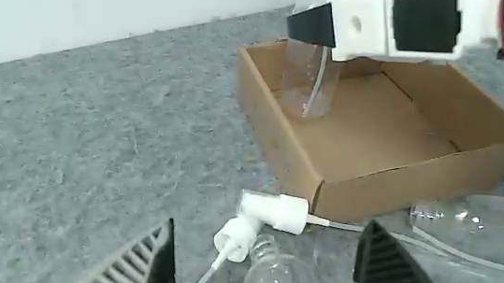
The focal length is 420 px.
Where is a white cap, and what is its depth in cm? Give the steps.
Location: (235, 238)
Opposite edges: (217, 233), (250, 250)
Apparent size = sqrt((250 - 217)^2 + (250 - 233)^2) = 37 px
Real size ≈ 2.2 cm
Distance from the camera = focal length * real size / apparent size = 420 * 2.2 / 37 = 25.0 cm
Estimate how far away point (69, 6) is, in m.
0.408
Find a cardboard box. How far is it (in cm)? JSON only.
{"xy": [410, 134], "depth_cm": 32.8}
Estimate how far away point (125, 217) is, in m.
0.267
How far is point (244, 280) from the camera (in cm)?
23.8
